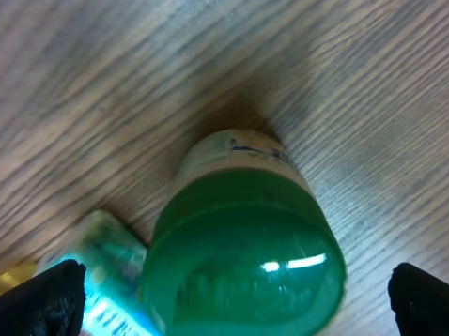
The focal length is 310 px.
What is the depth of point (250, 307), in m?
0.10
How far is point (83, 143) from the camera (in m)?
0.16
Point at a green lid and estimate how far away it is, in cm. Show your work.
Position in the image: (244, 269)
Endpoints: (150, 251), (340, 253)
Span in pixels = sqrt((340 - 150)**2 + (253 - 251)**2) = 190 px
Physical span ~ 6.0 cm
Distance = focal length * physical span / span in pixels = 310 * 6.0 / 190 = 9.8 cm
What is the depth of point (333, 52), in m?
0.15
